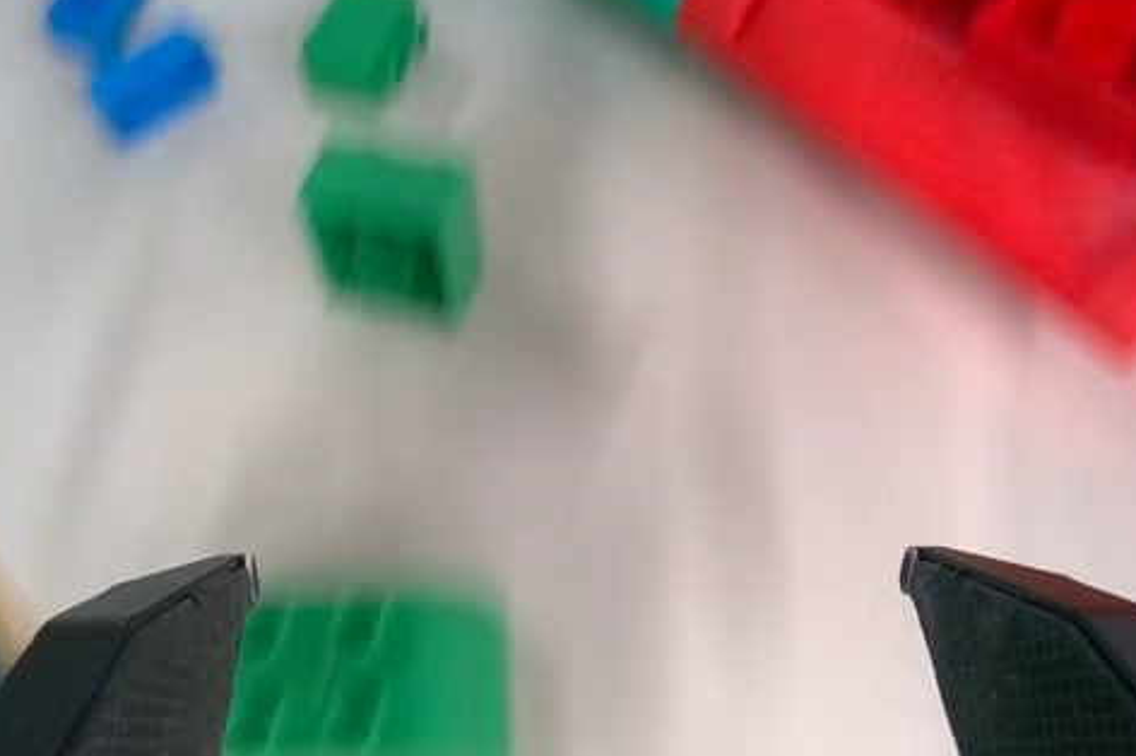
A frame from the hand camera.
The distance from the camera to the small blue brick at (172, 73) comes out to twenty-four centimetres.
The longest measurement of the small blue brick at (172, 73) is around three centimetres.
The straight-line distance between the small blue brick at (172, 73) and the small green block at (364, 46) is five centimetres.
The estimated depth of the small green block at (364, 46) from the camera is twenty-four centimetres.
